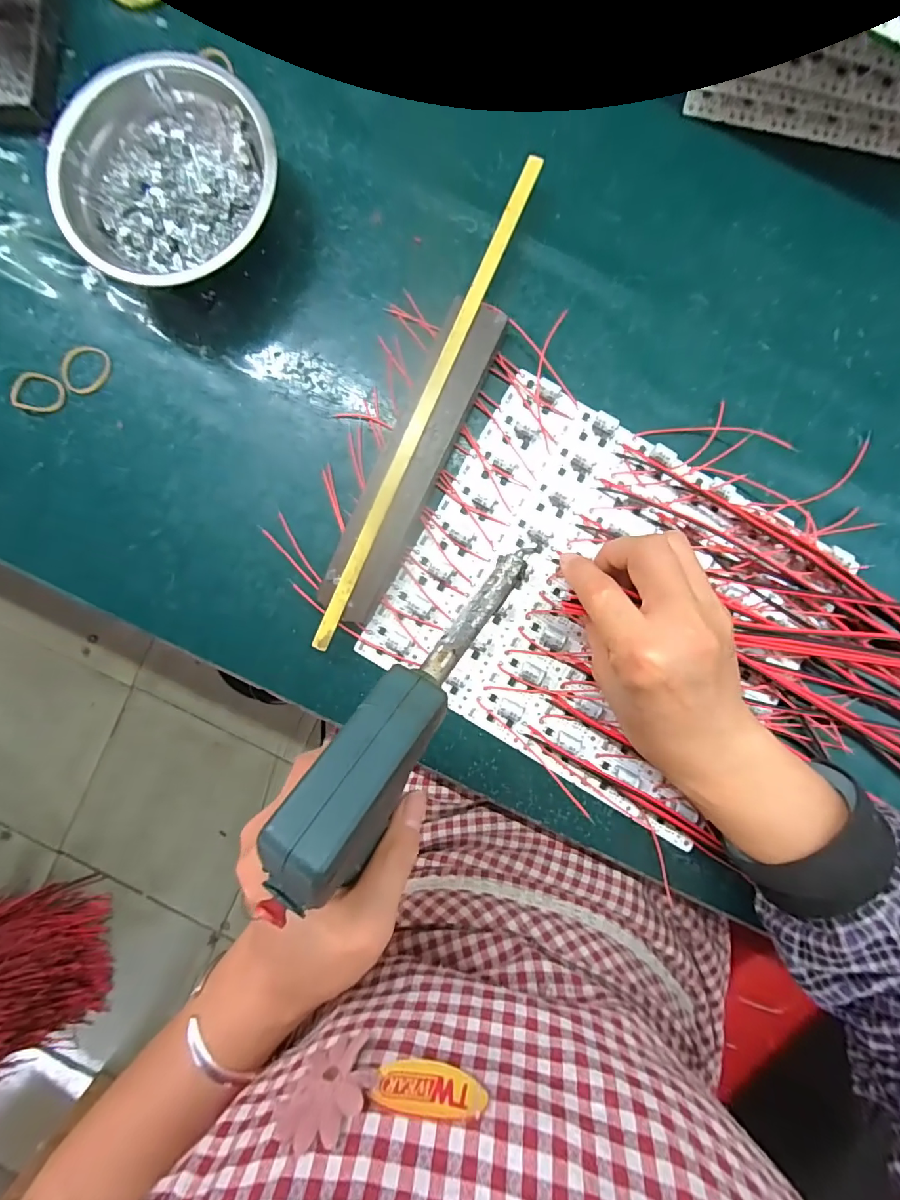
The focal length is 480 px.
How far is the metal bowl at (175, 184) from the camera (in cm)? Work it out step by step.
Endpoints: (160, 52), (160, 289)
Physical span ≈ 14.0 cm
Apparent span = 289 − 52 = 237 px
Distance from the camera = focal length × physical span ÷ apparent span = 480 × 14.0 ÷ 237 = 28.4 cm
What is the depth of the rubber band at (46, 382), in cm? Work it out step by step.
Endpoints: (9, 394), (66, 394)
Physical span ≈ 3.6 cm
Apparent span = 66 − 9 = 57 px
Distance from the camera = focal length × physical span ÷ apparent span = 480 × 3.6 ÷ 57 = 30.3 cm
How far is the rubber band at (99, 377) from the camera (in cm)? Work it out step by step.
Endpoints: (59, 371), (112, 371)
Physical span ≈ 3.4 cm
Apparent span = 112 − 59 = 53 px
Distance from the camera = focal length × physical span ÷ apparent span = 480 × 3.4 ÷ 53 = 30.8 cm
